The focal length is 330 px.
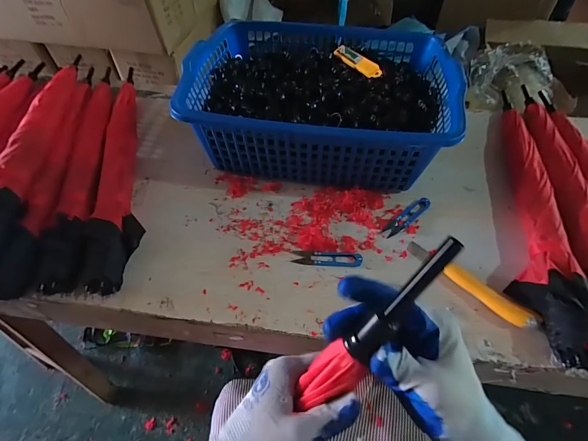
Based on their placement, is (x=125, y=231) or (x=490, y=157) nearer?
(x=125, y=231)

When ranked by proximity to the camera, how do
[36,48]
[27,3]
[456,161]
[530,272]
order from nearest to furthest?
[530,272]
[456,161]
[27,3]
[36,48]

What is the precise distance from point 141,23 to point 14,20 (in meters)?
0.439

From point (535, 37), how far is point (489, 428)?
1.981 m

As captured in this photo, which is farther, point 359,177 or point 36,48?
point 36,48

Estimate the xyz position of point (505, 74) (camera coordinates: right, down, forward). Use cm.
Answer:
(77.1, -53.4, 118.5)

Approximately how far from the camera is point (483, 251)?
54.6 cm

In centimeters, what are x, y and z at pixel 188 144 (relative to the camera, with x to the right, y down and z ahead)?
(-22.3, -16.0, 68.7)

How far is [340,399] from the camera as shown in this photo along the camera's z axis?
0.808 feet

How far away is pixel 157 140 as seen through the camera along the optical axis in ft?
2.303

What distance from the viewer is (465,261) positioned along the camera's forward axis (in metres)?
0.539

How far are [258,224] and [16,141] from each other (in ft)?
1.493

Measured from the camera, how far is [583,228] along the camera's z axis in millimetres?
521

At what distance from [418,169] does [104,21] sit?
105.6 centimetres

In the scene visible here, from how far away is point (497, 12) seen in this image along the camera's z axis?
1566mm

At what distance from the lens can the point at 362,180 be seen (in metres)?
0.594

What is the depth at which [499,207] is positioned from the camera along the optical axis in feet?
1.970

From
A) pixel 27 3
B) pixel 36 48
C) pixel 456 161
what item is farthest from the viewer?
pixel 36 48

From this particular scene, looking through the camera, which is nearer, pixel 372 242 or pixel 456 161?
pixel 372 242

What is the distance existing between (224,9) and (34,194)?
3.698 feet

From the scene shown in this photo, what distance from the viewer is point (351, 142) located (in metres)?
0.516

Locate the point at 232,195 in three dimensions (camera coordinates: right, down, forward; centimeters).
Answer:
(-11.7, -4.7, 61.8)

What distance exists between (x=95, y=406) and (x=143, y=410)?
0.503ft
